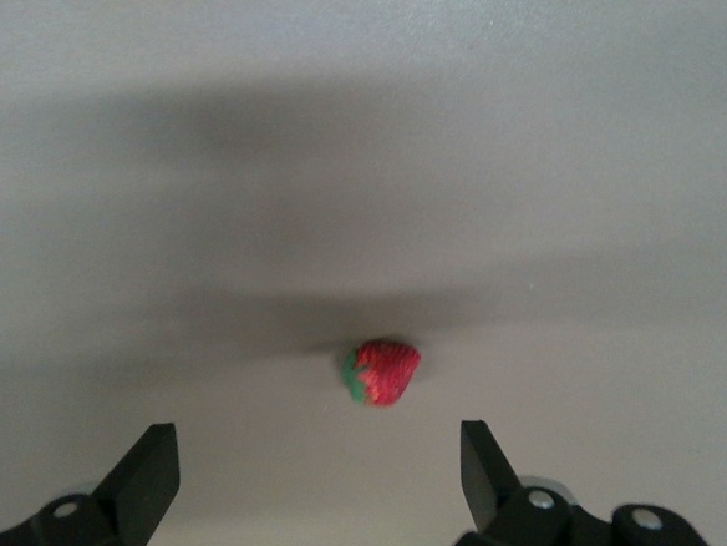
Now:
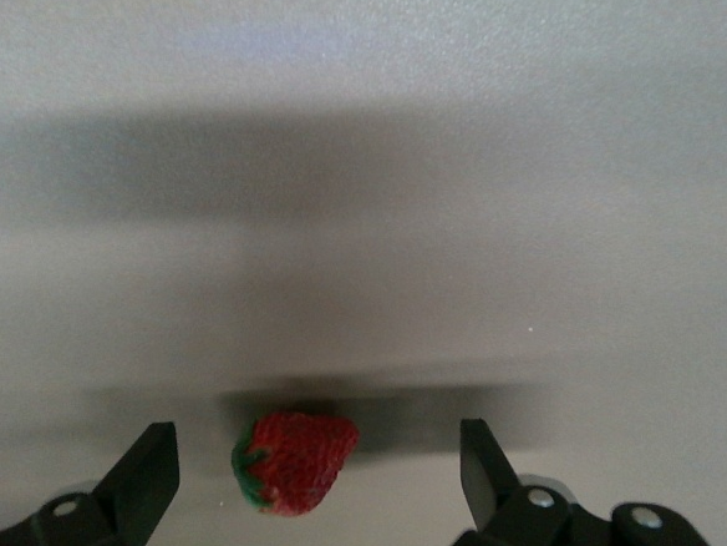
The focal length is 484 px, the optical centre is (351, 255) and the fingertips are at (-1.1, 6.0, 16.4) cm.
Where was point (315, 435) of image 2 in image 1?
[395, 358]
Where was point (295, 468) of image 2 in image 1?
[383, 378]
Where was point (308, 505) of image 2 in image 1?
[396, 403]
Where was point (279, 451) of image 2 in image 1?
[375, 370]
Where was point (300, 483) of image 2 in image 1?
[387, 386]
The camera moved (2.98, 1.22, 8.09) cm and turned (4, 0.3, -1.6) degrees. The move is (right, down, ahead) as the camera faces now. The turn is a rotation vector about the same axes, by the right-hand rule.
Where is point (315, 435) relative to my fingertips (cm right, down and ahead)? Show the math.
In image 1: (395, 358)
Lens distortion: small
Corrected for the turn = (395, 358) rotated by (-4, -0.3, 1.6) degrees = (390, 395)
Parallax in x = 390 - 315 = 75 px
Pixels from centre = 390 - 351 = 39 px
Depth = (focal length * move right - pixels from centre * move ahead) / parallax = (484 * 2.98 - 39 * 8.09) / 75 = (1442.32 - 315.51) / 75 = 1126.81 / 75 = 15.0 cm
Right of the camera = (x - centre x) * depth / focal length = (315 - 351) * 15.0 / 484 = -1.1 cm
Down from the camera = (y - centre y) * depth / focal length = (435 - 255) * 15.0 / 484 = 5.6 cm
From the fingertips = (right, down, depth) - fingertips = (-1.1, 5.6, 15.0) - (-1.1, 6.0, 16.4) = (0.0, -0.4, -1.4) cm
Would closing now pinch that exact spot? yes
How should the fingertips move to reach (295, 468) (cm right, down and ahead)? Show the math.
In image 1: (383, 378)
Lens distortion: small
Corrected for the turn = (383, 378) rotated by (-4, -0.3, 1.6) degrees = (377, 415)
Parallax in x = 377 - 295 = 82 px
Pixels from centre = 377 - 351 = 26 px
Depth = (focal length * move right - pixels from centre * move ahead) / parallax = (484 * 2.98 - 26 * 8.09) / 82 = (1442.32 - 210.34) / 82 = 1231.98 / 82 = 15.0 cm
Right of the camera = (x - centre x) * depth / focal length = (295 - 351) * 15.0 / 484 = -1.7 cm
Down from the camera = (y - centre y) * depth / focal length = (468 - 255) * 15.0 / 484 = 6.6 cm
From the fingertips = (right, down, depth) - fingertips = (-1.7, 6.6, 15.0) - (-1.1, 6.0, 16.4) = (-0.6, 0.6, -1.4) cm
Would closing now pinch that exact spot? yes
